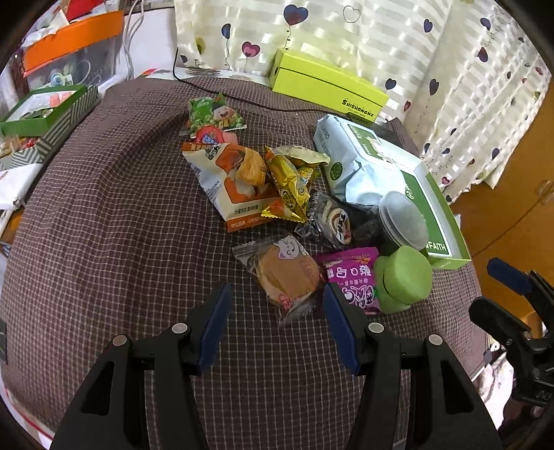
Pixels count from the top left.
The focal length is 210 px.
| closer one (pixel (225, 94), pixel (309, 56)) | Pixel (225, 94). |
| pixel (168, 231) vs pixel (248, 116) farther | Pixel (248, 116). |
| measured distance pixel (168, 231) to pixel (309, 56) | 54.2 centimeters. |
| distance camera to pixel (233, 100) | 31.8 centimeters. |
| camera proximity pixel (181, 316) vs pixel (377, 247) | Pixel (181, 316). |
